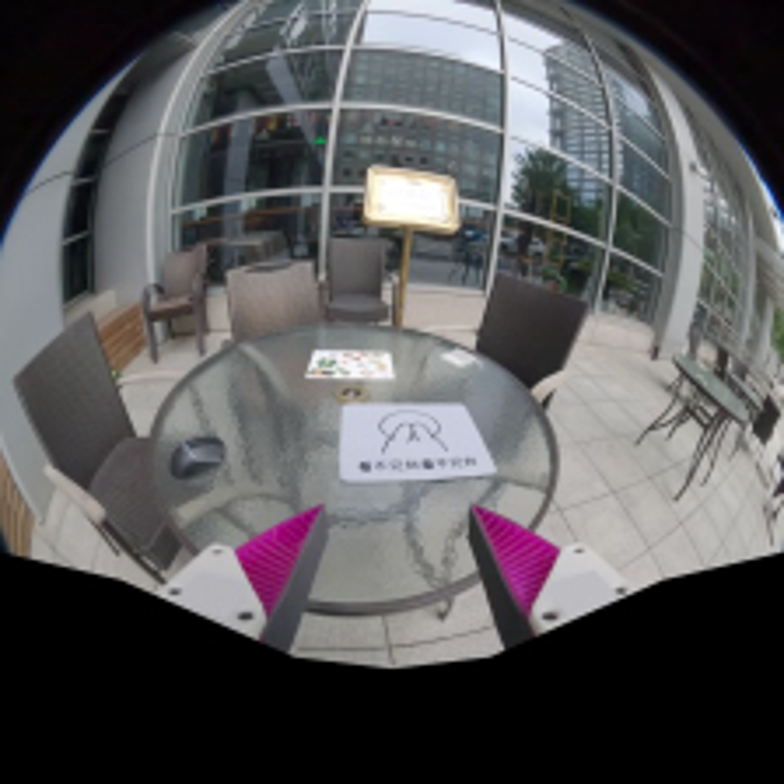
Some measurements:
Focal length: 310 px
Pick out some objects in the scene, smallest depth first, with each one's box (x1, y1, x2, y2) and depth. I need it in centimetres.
metal patio table: [150, 326, 560, 616]; 36.8 cm
black computer mouse: [172, 438, 224, 480]; 42.0 cm
white patterned paper: [304, 350, 396, 382]; 79.3 cm
gold sign stand: [364, 164, 462, 329]; 116.8 cm
brown wicker chair: [476, 273, 588, 406]; 134.9 cm
brown wicker chair: [228, 262, 322, 343]; 144.8 cm
brown wicker chair: [140, 245, 206, 360]; 237.0 cm
green tree: [511, 150, 606, 238]; 254.4 cm
brown wicker chair: [326, 238, 388, 322]; 259.7 cm

